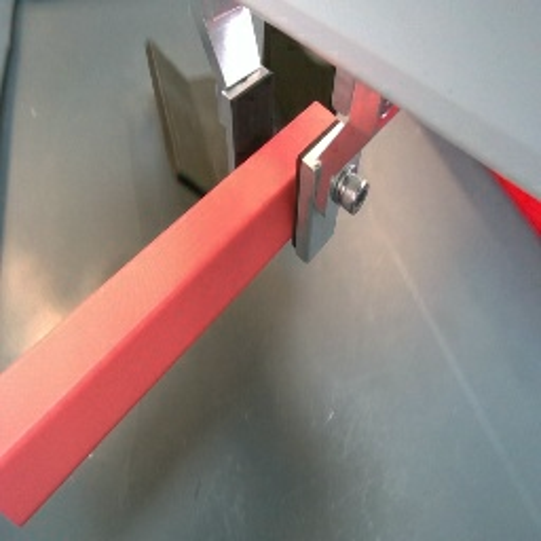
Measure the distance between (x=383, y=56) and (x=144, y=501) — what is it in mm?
161

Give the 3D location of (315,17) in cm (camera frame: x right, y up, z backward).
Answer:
(1.2, 4.4, -7.6)

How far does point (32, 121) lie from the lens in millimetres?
265

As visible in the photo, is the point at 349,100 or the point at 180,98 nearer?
the point at 349,100

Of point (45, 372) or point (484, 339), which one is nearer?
point (45, 372)

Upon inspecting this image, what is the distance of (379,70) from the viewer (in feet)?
0.229

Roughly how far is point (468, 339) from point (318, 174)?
138mm

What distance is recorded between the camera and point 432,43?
0.060 meters

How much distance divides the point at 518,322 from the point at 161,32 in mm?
358

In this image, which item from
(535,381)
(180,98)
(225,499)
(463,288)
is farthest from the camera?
(180,98)

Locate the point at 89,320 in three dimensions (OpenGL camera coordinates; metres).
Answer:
(-0.058, -0.012, -0.108)

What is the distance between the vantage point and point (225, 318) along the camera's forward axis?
194 mm

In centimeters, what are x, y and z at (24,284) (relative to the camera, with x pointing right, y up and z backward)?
(-14.6, -0.6, -19.9)

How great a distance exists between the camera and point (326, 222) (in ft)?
0.467

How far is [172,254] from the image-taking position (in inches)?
4.70

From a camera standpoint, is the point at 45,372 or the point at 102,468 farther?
the point at 102,468

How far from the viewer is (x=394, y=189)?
0.247 m

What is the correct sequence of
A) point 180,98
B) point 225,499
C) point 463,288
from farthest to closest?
point 180,98
point 463,288
point 225,499

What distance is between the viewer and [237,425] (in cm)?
16.7

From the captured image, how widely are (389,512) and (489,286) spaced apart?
0.130 meters

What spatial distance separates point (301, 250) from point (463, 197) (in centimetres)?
17.0

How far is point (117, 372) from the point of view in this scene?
10.6 cm

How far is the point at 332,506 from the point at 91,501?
111 mm
